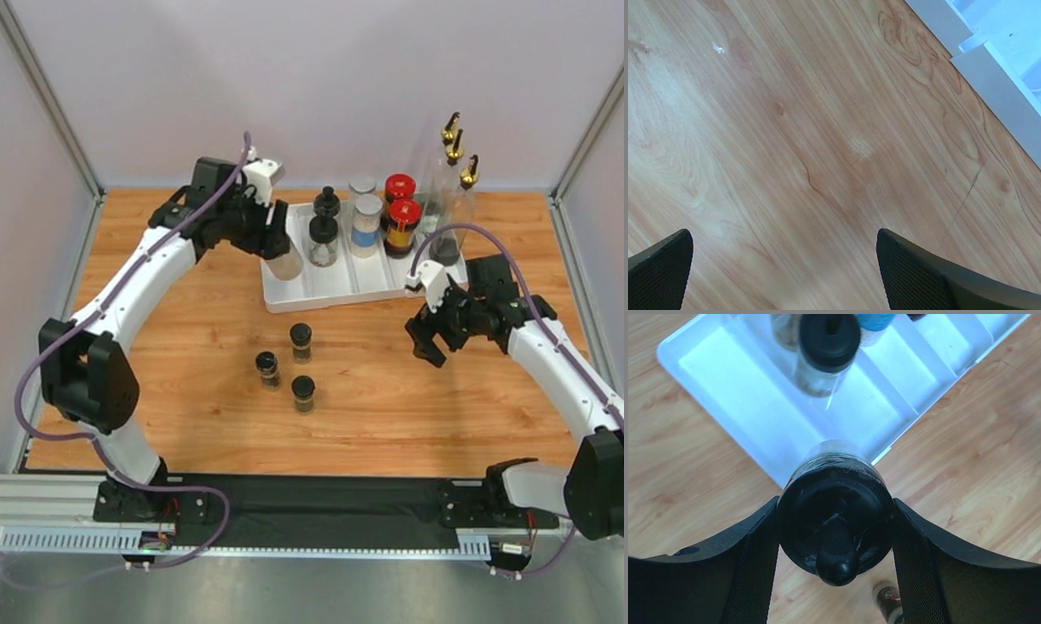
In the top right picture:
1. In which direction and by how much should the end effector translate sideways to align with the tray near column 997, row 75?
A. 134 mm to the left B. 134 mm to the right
B
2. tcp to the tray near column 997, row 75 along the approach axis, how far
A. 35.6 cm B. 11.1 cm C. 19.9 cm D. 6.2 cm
B
